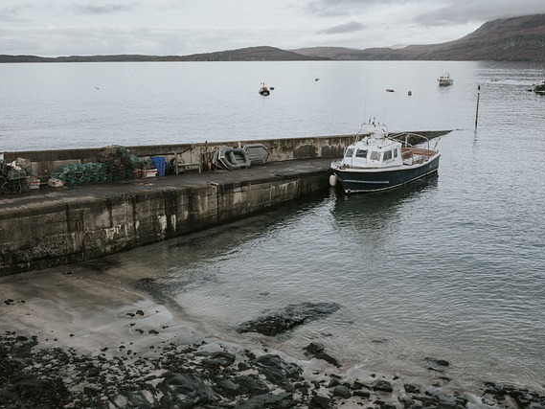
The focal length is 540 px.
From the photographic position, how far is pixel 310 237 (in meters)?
22.7

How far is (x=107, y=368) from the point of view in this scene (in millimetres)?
11283

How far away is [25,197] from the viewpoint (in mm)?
18351

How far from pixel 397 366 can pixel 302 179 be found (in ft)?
52.2

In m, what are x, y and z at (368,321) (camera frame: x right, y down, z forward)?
(2.64, 3.22, 14.77)

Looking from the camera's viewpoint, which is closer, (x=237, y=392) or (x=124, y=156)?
(x=237, y=392)

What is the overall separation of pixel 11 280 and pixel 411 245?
1451cm

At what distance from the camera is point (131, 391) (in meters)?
10.5

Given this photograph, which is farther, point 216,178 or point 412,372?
point 216,178

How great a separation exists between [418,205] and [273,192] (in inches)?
318

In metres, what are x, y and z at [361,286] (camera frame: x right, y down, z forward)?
(2.88, 2.66, 17.35)

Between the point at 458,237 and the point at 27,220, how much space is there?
1646 cm

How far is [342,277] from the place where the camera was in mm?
18134

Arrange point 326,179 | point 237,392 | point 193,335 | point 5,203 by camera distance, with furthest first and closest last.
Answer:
point 326,179 → point 5,203 → point 193,335 → point 237,392

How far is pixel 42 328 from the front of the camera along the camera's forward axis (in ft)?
42.7

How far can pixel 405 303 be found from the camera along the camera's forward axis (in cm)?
1605

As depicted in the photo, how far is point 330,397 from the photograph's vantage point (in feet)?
35.3

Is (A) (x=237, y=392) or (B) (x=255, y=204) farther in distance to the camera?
(B) (x=255, y=204)

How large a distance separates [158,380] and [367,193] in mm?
20475

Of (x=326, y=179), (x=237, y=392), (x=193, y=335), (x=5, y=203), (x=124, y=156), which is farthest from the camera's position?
(x=326, y=179)

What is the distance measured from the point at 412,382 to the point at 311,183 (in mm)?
17313

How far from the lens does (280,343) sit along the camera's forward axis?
43.3 ft

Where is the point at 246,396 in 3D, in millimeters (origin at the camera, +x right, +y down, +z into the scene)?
(-514, 3804, 10658)
